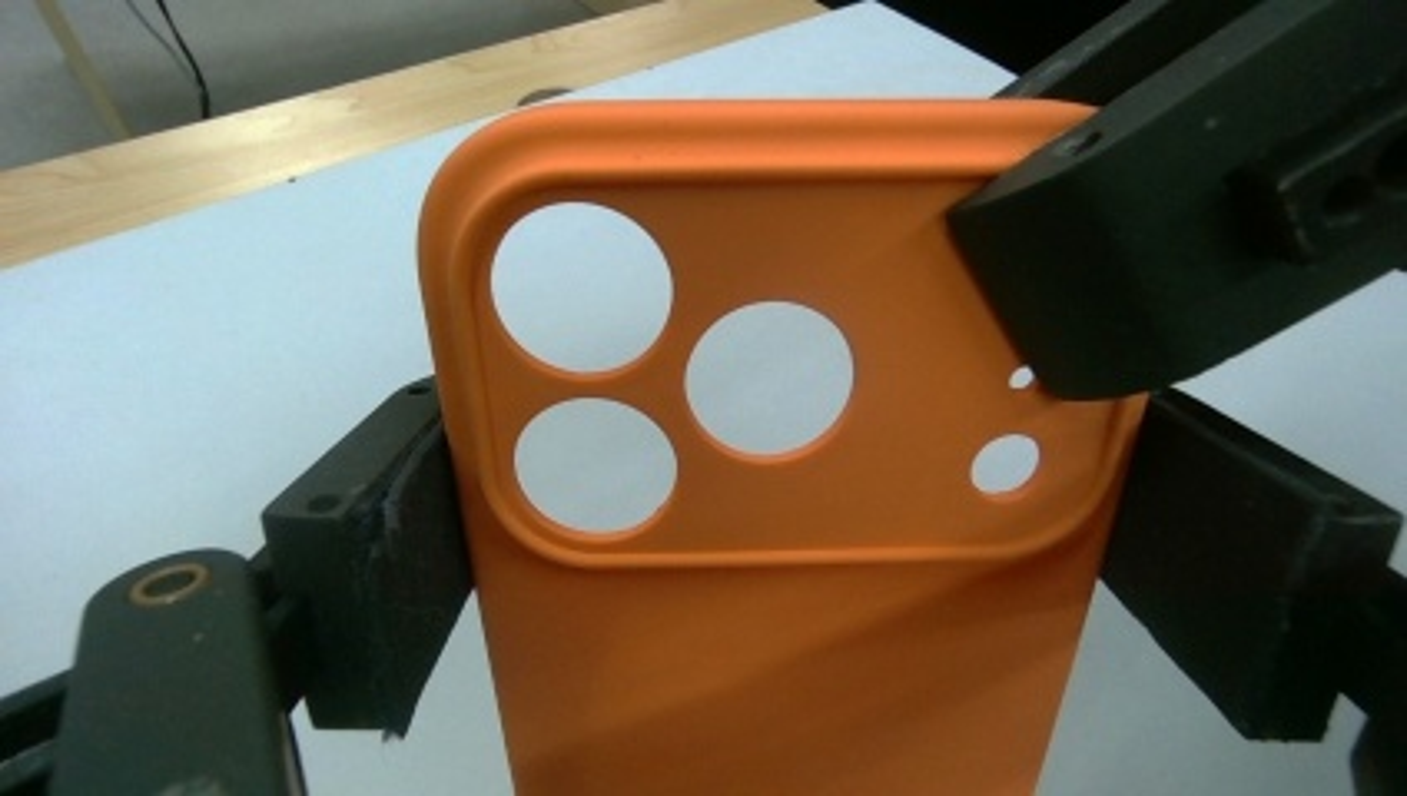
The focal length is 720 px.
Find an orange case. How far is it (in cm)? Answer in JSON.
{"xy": [808, 638], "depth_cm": 8.1}
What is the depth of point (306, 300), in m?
0.27
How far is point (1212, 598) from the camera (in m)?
0.07
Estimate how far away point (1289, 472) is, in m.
0.06
